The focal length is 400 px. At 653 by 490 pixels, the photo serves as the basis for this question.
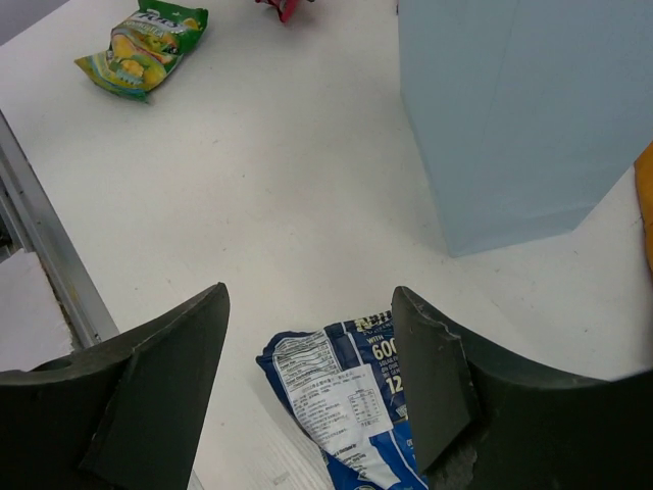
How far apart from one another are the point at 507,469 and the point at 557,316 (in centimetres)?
31.4

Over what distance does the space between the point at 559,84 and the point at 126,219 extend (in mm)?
436

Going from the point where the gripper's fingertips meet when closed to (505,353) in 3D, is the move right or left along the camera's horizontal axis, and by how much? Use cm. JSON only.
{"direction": "right", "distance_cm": 4.5}

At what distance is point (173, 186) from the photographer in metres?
0.464

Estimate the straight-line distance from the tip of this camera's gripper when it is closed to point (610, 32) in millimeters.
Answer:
176

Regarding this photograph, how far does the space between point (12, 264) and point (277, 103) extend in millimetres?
364

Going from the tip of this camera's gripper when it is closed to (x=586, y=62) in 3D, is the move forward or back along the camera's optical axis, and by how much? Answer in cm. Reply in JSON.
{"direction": "forward", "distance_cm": 3.9}

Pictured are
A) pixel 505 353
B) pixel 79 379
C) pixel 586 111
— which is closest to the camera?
pixel 79 379

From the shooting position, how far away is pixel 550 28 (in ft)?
0.558

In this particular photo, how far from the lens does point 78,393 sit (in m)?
0.061

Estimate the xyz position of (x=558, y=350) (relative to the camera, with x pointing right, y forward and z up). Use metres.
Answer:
(0.188, 0.320, -0.081)

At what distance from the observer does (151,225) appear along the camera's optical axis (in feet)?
1.469

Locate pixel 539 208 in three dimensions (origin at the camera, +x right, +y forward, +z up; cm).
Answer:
(16.6, 31.1, 3.3)

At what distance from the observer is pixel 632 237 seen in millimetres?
345

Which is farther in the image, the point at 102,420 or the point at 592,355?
the point at 592,355

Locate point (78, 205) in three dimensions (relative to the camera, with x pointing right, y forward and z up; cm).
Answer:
(-30.1, 47.9, 5.5)

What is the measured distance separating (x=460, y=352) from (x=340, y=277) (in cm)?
29.6

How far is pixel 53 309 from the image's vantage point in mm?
426

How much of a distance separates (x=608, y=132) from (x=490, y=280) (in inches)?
6.00

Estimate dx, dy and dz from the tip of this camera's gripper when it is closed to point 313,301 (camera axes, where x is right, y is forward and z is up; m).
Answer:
(-0.006, 0.227, -0.031)

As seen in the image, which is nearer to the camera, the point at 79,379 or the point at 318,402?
the point at 79,379

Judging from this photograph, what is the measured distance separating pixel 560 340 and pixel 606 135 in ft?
0.546

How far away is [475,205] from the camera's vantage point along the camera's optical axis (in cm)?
29.2

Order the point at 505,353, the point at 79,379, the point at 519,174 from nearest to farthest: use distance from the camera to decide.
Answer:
the point at 79,379 → the point at 505,353 → the point at 519,174

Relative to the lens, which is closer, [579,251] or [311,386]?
[311,386]

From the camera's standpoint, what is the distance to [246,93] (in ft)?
1.642

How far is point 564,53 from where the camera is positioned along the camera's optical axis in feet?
0.599
